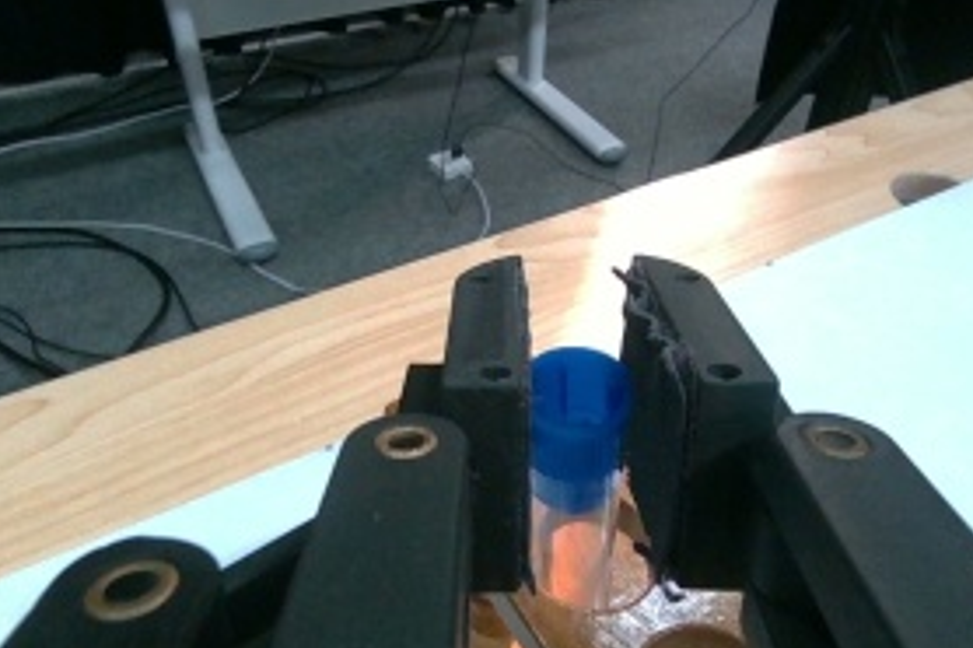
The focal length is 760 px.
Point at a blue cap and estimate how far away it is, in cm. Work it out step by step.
Position in the image: (579, 376)
Edges: (581, 348), (581, 509)
Apparent size = 509 - 348 = 161 px
Real size: about 2.1 cm
Depth = focal length * real size / apparent size = 760 * 2.1 / 161 = 9.9 cm
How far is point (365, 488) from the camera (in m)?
0.06
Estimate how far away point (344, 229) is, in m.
1.40
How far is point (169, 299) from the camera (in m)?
1.23
